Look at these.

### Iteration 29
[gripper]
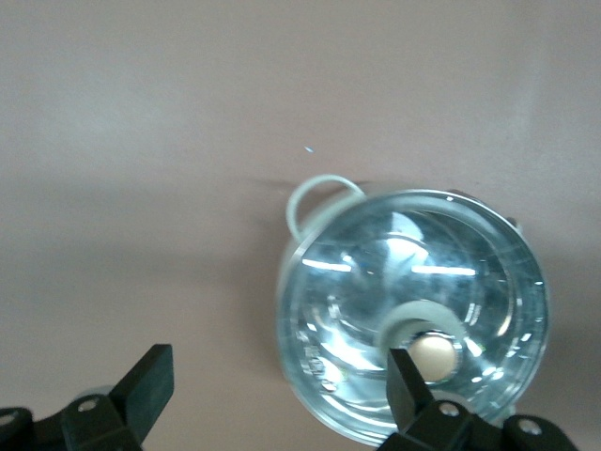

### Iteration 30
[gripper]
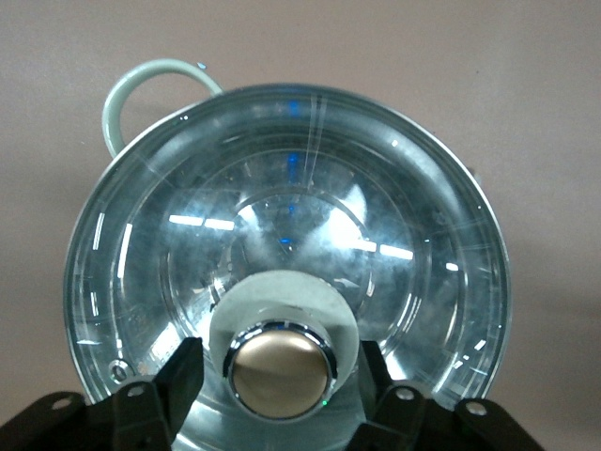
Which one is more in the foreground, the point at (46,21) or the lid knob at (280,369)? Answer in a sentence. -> It looks like the lid knob at (280,369) is nearer.
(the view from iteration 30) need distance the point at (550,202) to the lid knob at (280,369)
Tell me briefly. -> About 12.0 in, straight-line.
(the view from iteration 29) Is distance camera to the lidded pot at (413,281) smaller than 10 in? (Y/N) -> N.
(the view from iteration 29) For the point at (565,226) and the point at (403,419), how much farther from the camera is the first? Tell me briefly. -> 12.4 in.
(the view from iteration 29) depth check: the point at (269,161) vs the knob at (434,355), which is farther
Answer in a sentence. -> I think the point at (269,161).
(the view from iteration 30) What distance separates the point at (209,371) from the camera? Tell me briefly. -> 8.3 in from the camera.
